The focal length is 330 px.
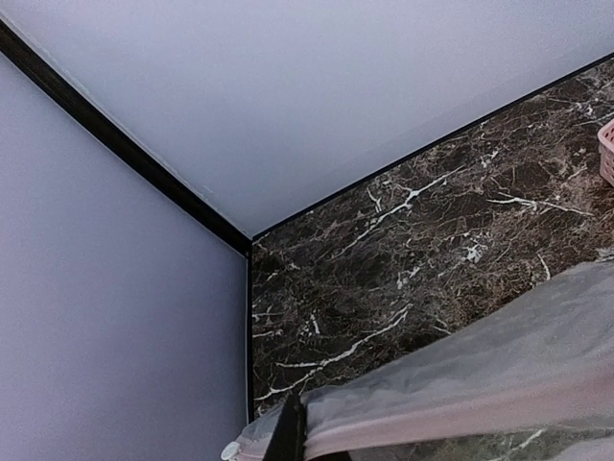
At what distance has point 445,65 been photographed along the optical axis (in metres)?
0.49

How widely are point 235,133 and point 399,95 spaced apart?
30.3 cm

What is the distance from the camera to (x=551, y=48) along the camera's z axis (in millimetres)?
436

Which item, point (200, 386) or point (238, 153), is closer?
point (200, 386)

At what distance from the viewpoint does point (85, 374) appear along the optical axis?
1.070 feet

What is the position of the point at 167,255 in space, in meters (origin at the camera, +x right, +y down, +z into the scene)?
(-0.237, 0.043, 0.561)

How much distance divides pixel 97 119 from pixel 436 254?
0.62m

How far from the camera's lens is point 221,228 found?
0.72 m

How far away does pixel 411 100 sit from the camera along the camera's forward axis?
0.54 m

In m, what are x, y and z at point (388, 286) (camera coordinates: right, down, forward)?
(0.134, 0.082, 0.477)

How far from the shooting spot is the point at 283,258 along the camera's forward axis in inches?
25.22

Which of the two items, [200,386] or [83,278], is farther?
[200,386]

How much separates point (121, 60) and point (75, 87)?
0.368ft

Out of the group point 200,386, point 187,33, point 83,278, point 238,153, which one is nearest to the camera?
point 83,278

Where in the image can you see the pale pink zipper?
(463, 406)

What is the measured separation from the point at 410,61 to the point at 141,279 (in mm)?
570

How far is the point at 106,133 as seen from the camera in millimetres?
513

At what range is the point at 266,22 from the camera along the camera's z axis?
0.43 m
